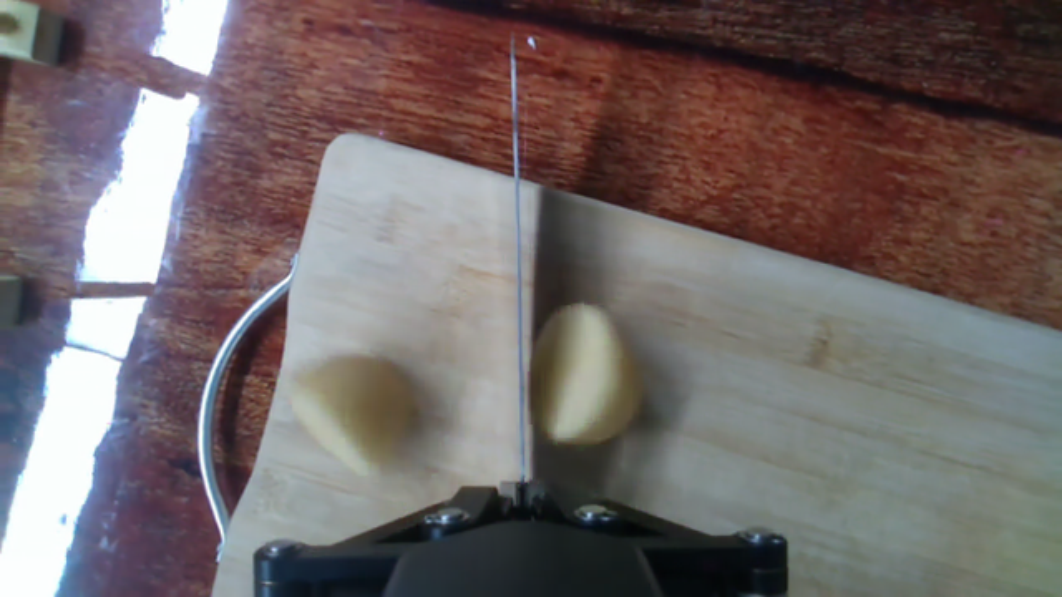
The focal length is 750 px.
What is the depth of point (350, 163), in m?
0.291
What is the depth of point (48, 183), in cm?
31.6
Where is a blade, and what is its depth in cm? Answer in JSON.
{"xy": [515, 143], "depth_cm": 30.0}
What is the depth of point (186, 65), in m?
0.309
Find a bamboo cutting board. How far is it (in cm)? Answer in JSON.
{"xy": [850, 425], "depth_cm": 28.7}
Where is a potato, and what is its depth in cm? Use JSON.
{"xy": [584, 372], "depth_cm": 24.2}
